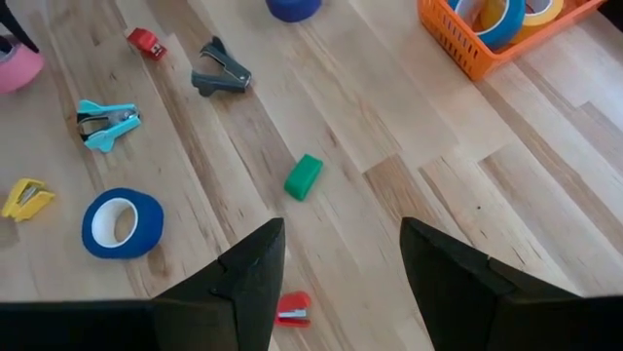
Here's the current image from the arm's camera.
### How far must I translate sideways so my jaws align with the small green block? In centimetres, please.
Looks like 2.2 cm to the left.

### How far must I translate sideways so my jaws align with the blue tape roll at 120,199? In centimetres, please.
Looks like 18.6 cm to the left.

### how far ahead along the gripper direction is the blue tape roll at 120,199
In centimetres, please.
The blue tape roll at 120,199: 15.7 cm.

### camera to the small green block distance pls
In centimetres, please.
Maybe 27.0 cm.

